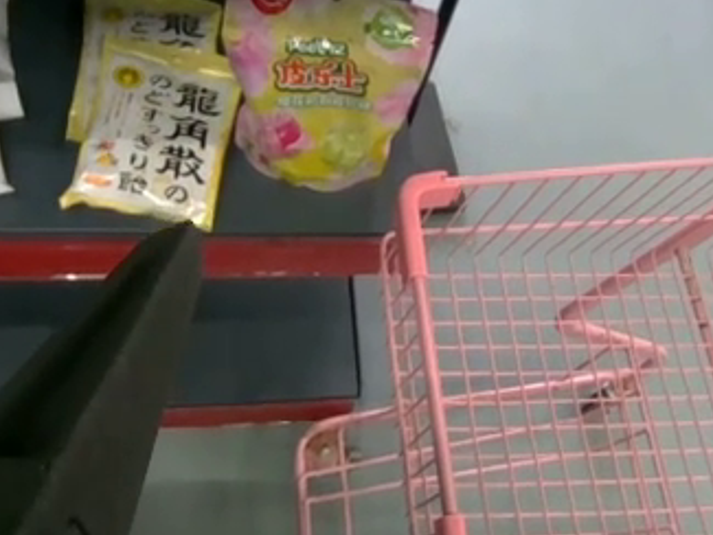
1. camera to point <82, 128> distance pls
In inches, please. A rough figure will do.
The depth is 27 inches.
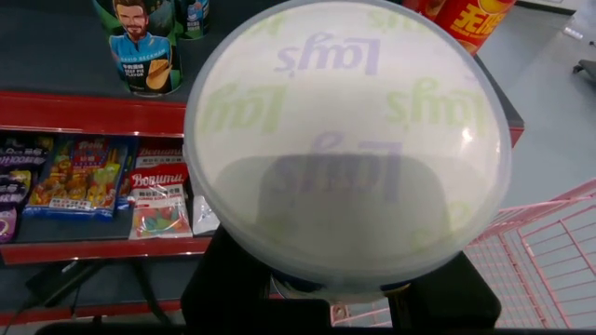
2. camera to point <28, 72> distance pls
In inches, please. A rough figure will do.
The depth is 13 inches.
